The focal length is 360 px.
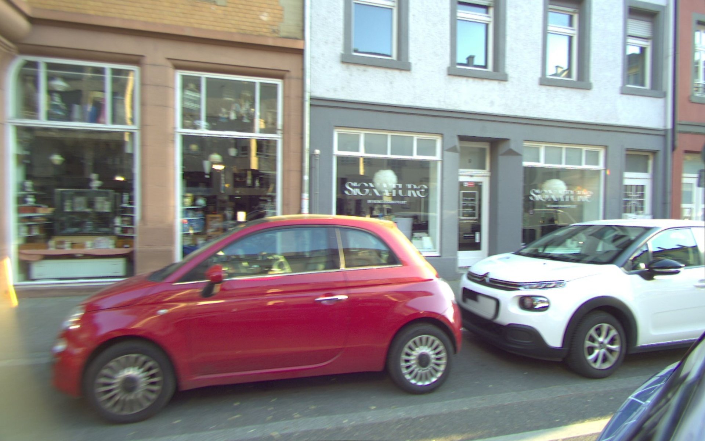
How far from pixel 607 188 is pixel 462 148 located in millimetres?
3755

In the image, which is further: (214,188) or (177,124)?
(214,188)

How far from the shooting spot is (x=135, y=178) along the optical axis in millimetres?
6488

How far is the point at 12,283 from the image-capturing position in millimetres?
6041

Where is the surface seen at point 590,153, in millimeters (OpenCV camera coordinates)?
(6197, -1545, 9298)

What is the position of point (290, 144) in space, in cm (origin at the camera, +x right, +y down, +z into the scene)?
(-110, -132, 696)

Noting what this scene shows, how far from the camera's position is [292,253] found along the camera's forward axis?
317 cm

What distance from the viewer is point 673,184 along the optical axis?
9.16m

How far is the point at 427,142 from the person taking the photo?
7.97 metres

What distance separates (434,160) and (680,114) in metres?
6.58

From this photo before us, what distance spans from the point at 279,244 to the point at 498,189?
675cm

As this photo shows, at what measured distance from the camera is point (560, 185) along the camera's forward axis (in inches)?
343

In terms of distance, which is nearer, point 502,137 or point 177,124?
point 177,124

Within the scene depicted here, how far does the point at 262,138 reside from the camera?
7388 millimetres

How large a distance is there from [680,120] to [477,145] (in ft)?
17.4

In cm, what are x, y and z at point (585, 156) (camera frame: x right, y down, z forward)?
(568, -137, 871)

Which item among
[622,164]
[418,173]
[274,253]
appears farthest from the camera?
[418,173]

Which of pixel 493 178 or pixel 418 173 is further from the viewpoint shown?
pixel 418 173

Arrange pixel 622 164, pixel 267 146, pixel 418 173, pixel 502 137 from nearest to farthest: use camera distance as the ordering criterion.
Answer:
1. pixel 267 146
2. pixel 502 137
3. pixel 622 164
4. pixel 418 173

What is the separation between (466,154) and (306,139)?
392cm

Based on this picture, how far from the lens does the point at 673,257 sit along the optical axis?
3.51 meters

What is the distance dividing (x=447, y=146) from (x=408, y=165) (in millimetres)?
5033

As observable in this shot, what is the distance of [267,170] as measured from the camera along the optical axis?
25.2 ft
